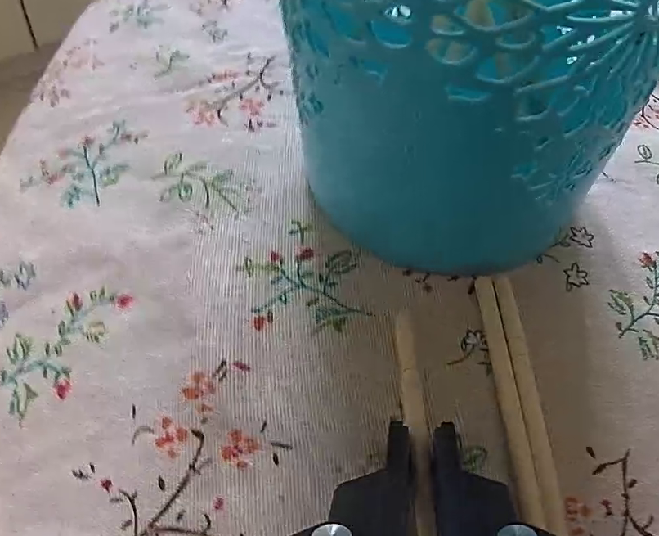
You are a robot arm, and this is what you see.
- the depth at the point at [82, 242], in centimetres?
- 17.0 cm
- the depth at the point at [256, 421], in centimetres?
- 13.2 cm
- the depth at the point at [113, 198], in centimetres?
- 18.1 cm
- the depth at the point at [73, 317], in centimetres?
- 15.2 cm
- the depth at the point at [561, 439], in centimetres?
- 12.5 cm
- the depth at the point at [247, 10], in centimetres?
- 26.2 cm
